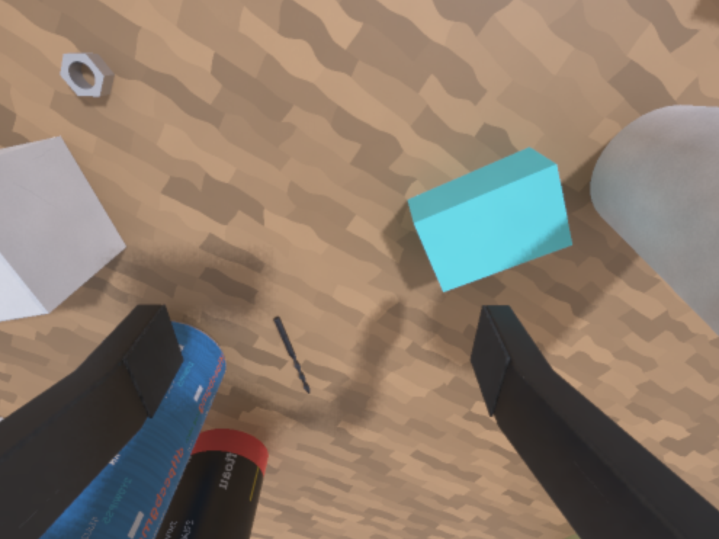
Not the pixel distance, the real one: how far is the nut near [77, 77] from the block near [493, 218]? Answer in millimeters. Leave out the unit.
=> 155
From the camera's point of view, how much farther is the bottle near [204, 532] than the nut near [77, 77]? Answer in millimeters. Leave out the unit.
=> 57
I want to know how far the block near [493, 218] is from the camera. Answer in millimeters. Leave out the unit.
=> 136
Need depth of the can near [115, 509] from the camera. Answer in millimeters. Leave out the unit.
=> 121
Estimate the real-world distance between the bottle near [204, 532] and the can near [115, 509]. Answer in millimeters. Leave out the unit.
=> 89
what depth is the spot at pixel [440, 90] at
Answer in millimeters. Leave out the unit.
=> 136
